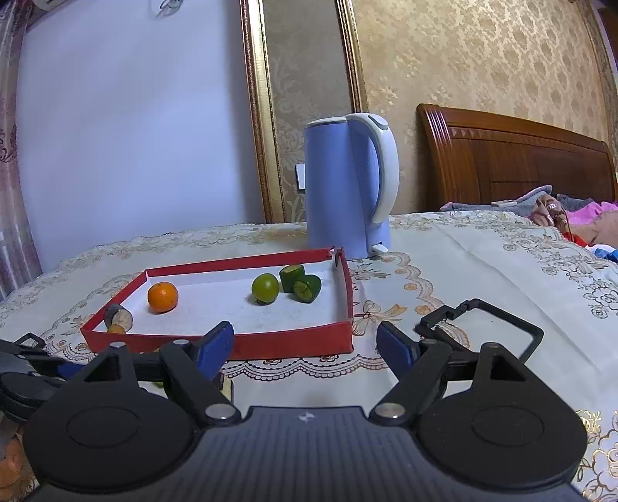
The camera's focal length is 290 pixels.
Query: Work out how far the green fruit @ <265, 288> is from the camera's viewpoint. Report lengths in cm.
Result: 34.5
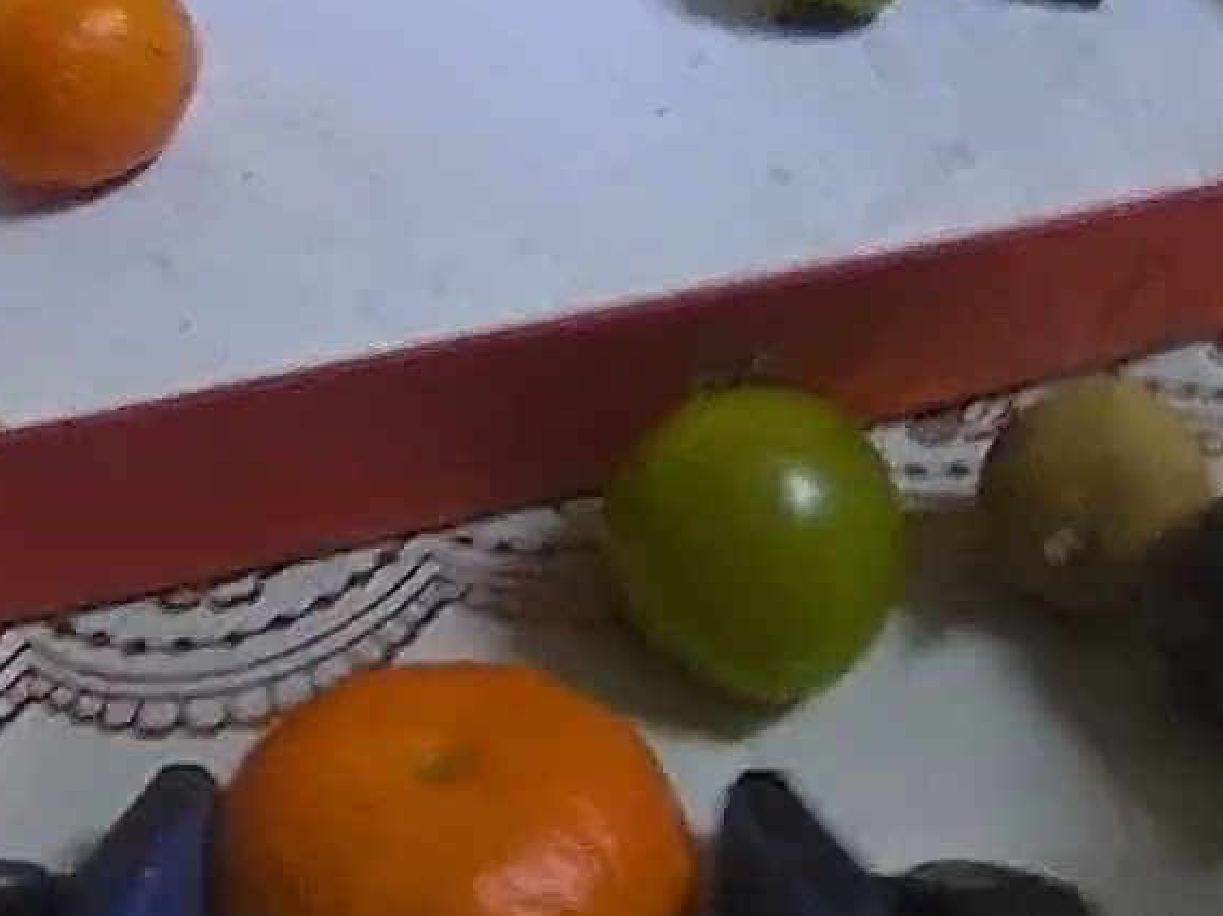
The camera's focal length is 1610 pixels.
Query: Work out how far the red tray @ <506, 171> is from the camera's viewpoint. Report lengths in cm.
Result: 26.7
